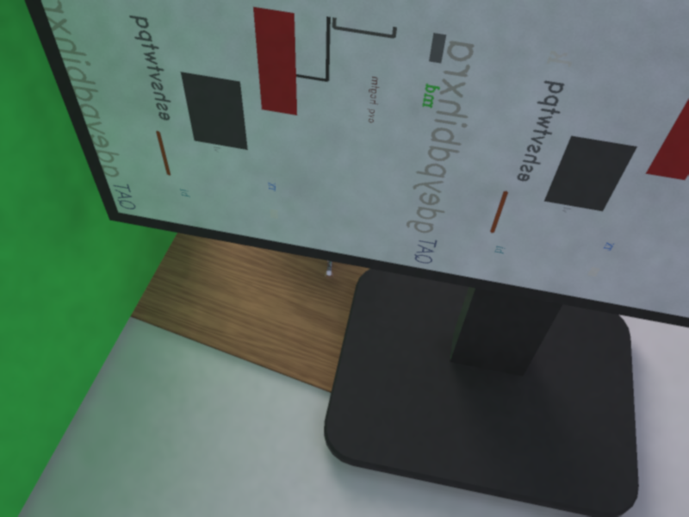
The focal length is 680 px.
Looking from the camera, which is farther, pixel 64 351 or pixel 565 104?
pixel 64 351

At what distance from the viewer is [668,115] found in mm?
287

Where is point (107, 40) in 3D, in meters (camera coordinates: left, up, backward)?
(0.110, 0.101, -0.316)

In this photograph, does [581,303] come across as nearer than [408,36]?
No

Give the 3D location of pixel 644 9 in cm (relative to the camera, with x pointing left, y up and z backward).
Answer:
(-11.2, 9.2, -25.2)

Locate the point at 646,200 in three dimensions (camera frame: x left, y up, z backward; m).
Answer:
(-0.146, 0.028, -0.328)

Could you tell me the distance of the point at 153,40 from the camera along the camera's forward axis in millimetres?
310

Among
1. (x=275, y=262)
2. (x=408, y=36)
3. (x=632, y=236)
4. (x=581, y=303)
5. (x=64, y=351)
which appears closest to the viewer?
(x=408, y=36)

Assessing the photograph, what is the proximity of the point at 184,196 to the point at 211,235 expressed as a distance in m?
0.04

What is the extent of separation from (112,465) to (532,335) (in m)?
0.30

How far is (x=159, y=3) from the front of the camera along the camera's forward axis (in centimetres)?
29.3

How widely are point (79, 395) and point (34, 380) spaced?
0.224ft

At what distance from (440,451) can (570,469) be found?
0.09m

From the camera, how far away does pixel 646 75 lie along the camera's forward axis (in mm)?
274

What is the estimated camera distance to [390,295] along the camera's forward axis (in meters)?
0.55

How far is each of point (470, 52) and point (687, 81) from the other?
0.285ft

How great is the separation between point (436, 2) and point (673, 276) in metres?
0.21

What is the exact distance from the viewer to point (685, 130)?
0.955ft

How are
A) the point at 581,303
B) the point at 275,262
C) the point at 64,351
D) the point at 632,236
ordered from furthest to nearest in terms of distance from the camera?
1. the point at 275,262
2. the point at 64,351
3. the point at 581,303
4. the point at 632,236

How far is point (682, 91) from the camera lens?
0.907 feet

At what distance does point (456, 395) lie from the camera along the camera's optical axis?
496mm

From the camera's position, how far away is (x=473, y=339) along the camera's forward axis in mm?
479
